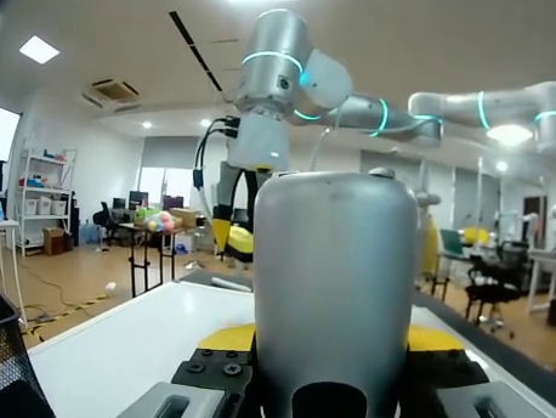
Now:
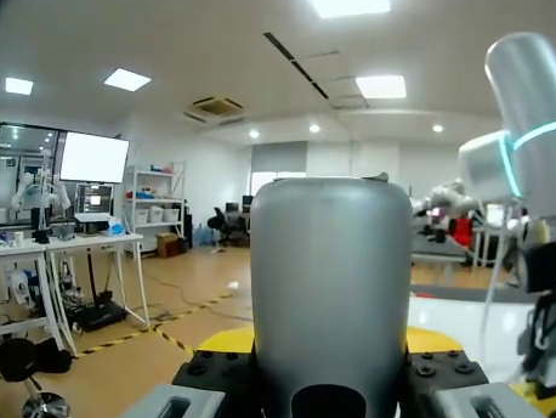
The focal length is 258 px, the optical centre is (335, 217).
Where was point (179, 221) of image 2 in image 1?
[65, 215]
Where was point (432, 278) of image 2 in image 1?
hidden
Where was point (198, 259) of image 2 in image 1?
[83, 257]
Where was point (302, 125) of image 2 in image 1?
[194, 119]
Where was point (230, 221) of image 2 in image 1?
[114, 218]
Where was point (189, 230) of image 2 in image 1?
[76, 225]
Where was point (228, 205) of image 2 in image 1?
[116, 201]
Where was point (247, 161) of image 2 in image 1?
[138, 153]
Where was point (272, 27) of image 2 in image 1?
[178, 6]
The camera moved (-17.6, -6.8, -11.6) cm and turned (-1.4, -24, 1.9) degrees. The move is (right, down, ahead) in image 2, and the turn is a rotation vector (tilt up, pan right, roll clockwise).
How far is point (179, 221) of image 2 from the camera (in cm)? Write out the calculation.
Match in image 1: (65, 215)
Lens distortion: too large to triangulate
Depth by eye: about 421.2 cm
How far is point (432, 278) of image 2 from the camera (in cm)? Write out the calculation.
Match in image 1: hidden, so can't triangulate
Depth by eye: about 331.1 cm
